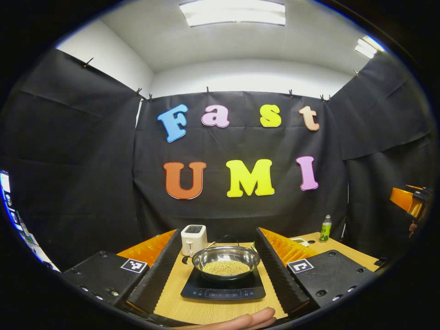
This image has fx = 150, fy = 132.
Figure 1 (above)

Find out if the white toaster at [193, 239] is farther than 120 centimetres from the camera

No.

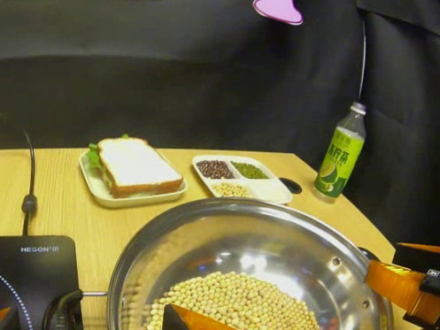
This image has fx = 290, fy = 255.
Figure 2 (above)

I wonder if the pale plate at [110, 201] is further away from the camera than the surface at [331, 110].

No.

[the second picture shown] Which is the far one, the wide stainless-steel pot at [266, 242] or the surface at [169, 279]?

The wide stainless-steel pot at [266, 242].

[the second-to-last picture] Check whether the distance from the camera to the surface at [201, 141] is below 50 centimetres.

No.

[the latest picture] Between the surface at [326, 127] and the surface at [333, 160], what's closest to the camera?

The surface at [333, 160].

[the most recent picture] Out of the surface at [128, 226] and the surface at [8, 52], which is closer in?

The surface at [128, 226].

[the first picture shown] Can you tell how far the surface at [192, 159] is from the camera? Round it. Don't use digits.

One hundred three centimetres.

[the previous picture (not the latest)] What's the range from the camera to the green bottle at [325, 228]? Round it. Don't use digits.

Sixty centimetres.

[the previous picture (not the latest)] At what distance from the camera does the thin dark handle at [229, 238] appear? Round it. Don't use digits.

Ninety-one centimetres.

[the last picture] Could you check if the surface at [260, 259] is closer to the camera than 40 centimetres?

Yes.

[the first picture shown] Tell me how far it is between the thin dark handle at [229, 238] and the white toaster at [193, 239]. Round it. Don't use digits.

Forty centimetres.

